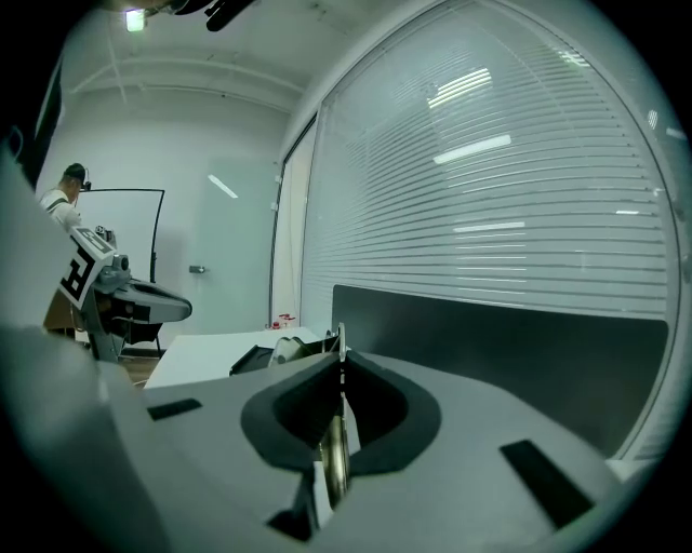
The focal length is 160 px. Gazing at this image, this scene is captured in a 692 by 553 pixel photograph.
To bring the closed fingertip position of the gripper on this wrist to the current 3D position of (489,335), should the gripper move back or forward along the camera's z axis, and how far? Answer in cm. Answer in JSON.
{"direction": "forward", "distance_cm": 10.0}

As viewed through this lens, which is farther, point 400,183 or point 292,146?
point 292,146

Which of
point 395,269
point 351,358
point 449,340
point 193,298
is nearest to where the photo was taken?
point 351,358

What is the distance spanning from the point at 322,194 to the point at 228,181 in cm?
146.7

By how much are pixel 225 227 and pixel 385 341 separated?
185.5cm

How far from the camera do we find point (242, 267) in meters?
1.57

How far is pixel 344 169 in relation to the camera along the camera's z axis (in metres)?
0.64

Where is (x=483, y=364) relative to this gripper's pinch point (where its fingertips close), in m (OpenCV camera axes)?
(0.244, 0.101, 0.099)

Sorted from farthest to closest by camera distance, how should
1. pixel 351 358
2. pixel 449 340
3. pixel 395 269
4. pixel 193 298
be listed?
1. pixel 193 298
2. pixel 395 269
3. pixel 449 340
4. pixel 351 358

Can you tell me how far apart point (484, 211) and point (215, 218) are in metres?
2.05

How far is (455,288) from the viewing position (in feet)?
0.98

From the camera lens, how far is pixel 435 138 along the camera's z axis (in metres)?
0.32

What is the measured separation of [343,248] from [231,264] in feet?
4.87

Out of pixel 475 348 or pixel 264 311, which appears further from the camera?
pixel 264 311

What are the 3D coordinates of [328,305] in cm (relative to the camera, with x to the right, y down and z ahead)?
(-6.8, 13.2, 67.6)

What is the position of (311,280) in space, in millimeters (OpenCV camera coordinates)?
(-163, 32, 809)

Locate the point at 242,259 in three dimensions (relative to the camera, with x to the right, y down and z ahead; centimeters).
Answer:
(-107.7, -15.1, 156.5)

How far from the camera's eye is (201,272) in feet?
4.47

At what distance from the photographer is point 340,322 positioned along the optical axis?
0.54 m

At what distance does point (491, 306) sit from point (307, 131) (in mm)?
1786

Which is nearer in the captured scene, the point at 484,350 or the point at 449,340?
the point at 484,350

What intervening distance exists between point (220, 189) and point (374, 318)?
201.2cm

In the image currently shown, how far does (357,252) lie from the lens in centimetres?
54.9

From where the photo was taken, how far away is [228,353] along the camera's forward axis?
1.495 feet

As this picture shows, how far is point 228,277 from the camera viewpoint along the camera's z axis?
1505mm

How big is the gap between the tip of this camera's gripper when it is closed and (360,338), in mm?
381

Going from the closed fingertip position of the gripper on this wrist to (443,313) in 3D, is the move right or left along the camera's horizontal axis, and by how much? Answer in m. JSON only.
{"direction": "right", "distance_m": 0.195}
